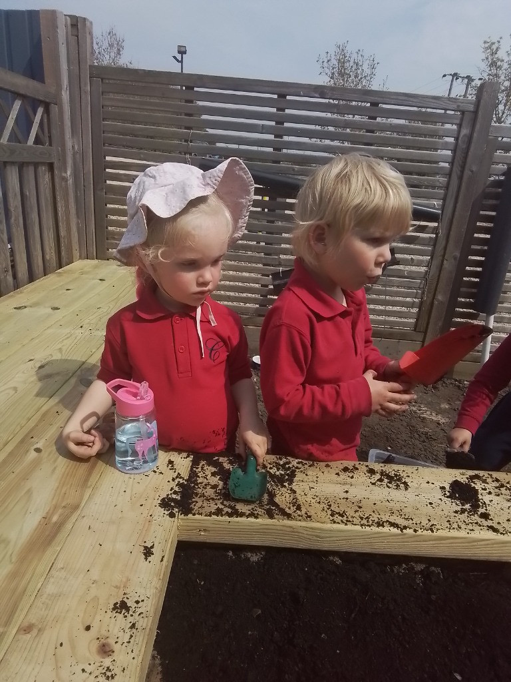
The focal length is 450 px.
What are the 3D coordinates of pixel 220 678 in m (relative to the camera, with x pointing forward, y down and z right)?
(1.34, 1.01, -0.10)

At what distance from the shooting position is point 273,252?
192 inches

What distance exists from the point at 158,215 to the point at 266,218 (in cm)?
362

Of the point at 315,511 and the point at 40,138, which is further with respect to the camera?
the point at 40,138

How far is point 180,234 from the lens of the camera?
1.30m

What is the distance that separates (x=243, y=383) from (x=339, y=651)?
90 cm

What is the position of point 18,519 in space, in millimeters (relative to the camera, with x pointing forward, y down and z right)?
(1166, 465, -615)

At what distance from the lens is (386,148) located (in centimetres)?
450

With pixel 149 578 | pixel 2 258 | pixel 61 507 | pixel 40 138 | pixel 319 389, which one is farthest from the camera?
pixel 40 138

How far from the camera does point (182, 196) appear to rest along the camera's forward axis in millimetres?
1280

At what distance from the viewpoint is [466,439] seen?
2176 mm

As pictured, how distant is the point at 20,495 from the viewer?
1.26 meters

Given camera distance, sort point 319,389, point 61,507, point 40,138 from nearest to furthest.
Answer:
point 61,507 < point 319,389 < point 40,138

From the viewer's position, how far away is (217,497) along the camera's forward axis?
4.24 feet

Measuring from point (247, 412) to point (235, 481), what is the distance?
0.31 m

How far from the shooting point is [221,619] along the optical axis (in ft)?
4.71

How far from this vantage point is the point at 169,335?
1.45 metres

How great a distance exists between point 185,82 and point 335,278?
3.71 metres

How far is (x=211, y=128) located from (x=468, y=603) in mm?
4336

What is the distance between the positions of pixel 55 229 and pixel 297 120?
255cm

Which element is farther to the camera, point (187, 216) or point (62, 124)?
point (62, 124)

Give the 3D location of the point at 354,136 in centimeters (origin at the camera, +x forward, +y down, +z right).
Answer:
(444, -202, 98)
